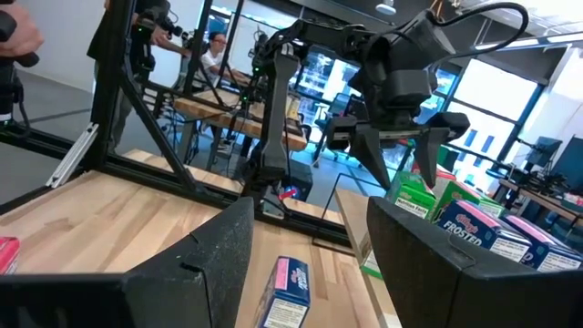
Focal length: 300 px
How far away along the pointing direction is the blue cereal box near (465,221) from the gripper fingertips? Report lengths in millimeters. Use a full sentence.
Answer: Along the gripper's pointing direction, the blue cereal box near (465,221) lies ahead of the fingertips by 178 millimeters.
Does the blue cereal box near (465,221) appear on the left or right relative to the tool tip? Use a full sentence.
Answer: To reach the blue cereal box near (465,221), the hand has to go right.
